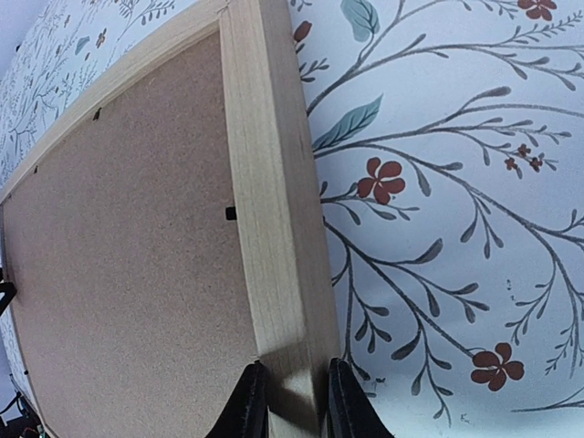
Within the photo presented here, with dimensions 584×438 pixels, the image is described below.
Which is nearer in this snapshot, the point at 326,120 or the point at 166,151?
the point at 326,120

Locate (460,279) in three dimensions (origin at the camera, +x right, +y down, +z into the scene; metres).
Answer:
(0.052, 0.020, 0.087)

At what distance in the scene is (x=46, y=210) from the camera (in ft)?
0.650

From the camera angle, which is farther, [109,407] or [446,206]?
[109,407]

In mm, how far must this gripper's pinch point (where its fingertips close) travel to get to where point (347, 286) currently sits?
35

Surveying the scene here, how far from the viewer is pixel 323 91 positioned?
0.107 meters

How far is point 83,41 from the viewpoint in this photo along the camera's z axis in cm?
20.7

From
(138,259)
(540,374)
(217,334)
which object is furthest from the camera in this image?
(138,259)

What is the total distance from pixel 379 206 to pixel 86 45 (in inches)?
10.95

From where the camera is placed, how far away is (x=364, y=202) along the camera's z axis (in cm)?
10.2

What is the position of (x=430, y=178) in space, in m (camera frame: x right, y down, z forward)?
(0.043, -0.012, 0.091)

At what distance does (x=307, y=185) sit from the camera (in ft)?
0.331

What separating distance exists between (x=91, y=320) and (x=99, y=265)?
45mm

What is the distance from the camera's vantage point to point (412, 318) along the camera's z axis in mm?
95

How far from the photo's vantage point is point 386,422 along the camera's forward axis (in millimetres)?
98

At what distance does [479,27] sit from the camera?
80 millimetres

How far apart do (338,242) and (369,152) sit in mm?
32

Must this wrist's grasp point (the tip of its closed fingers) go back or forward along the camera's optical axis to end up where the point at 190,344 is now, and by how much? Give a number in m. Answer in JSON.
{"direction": "forward", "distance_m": 0.035}

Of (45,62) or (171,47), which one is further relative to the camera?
(45,62)

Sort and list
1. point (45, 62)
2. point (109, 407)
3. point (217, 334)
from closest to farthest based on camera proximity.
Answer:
point (217, 334), point (109, 407), point (45, 62)

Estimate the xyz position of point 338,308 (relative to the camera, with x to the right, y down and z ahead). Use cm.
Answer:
(1.6, 3.2, 10.6)

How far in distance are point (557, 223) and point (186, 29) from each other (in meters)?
0.164

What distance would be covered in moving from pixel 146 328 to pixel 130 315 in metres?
0.015

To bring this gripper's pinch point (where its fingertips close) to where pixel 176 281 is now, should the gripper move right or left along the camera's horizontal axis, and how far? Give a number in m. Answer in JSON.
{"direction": "left", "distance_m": 0.053}

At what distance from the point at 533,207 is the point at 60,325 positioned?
306 mm

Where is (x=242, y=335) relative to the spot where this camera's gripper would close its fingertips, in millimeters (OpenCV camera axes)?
(-22, -6, 22)

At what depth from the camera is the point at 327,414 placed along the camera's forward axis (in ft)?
0.286
